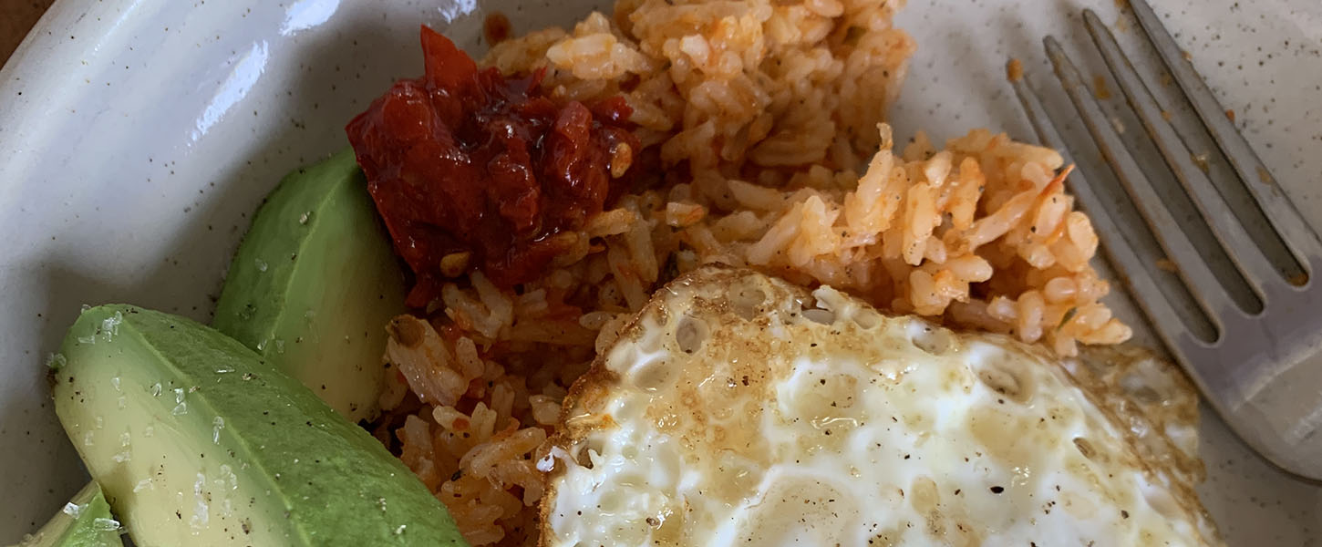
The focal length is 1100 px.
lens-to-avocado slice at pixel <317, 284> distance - 13.1 cm
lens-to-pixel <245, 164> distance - 14.5 cm
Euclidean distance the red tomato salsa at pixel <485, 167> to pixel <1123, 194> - 9.0 cm
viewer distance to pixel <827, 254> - 13.7 cm
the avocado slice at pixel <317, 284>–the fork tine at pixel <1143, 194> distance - 11.1 cm
